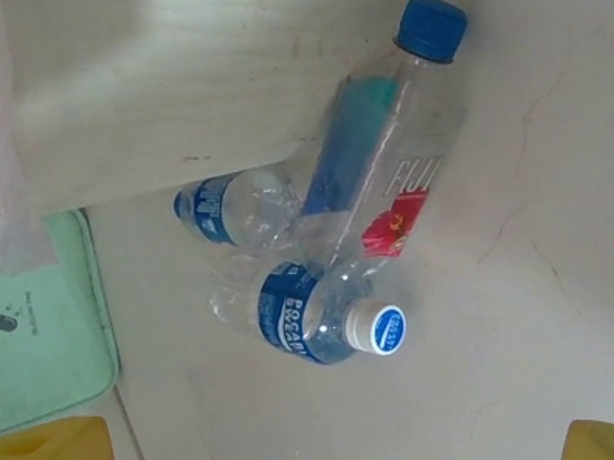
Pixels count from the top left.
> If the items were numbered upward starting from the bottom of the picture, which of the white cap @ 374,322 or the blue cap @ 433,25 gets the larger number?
The blue cap.
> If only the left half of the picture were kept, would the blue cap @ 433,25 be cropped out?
Yes.
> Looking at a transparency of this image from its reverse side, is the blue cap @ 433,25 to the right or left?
Left.
